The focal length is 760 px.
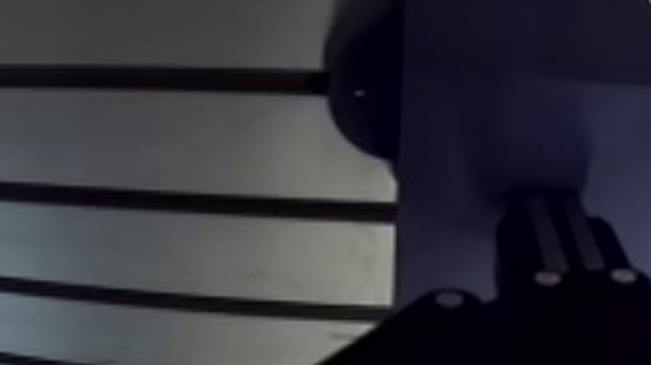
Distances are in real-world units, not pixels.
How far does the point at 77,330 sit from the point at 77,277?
0.03 meters

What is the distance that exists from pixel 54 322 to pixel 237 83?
149 mm

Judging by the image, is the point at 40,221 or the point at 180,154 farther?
the point at 40,221

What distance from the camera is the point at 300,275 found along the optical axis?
0.29 metres

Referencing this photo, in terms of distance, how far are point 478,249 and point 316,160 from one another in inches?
3.51

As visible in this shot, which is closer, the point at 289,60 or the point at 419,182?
the point at 419,182

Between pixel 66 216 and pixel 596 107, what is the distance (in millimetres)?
206

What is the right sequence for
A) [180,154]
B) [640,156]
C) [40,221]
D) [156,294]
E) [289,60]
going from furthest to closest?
[156,294], [40,221], [180,154], [289,60], [640,156]

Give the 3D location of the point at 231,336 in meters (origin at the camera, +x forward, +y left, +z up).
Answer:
(0.311, 0.040, -0.064)

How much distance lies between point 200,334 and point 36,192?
90mm

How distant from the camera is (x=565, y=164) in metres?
0.17

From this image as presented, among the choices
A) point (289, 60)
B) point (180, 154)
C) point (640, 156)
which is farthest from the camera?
point (180, 154)

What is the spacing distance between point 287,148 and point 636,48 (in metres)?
0.12

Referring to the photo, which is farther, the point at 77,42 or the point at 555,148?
the point at 77,42

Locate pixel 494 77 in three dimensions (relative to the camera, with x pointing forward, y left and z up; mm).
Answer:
(162, -37, 23)

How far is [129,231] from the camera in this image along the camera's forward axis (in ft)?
0.94

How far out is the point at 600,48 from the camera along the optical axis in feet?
0.57

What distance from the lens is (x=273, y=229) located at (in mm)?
278

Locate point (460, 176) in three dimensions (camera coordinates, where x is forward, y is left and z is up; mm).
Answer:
(174, -31, 1)

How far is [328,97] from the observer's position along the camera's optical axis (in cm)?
24.6

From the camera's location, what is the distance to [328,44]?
9.23 inches

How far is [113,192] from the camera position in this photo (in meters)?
0.28

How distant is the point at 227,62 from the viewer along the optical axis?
9.49 inches
